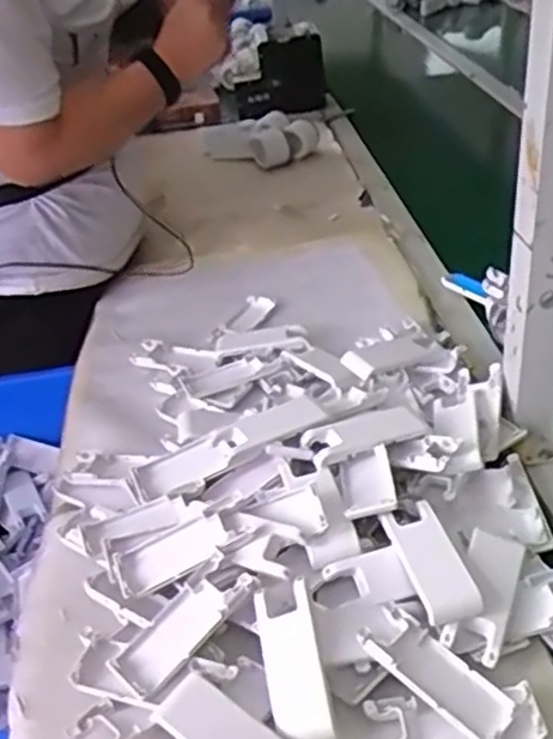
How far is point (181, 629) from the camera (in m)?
0.527
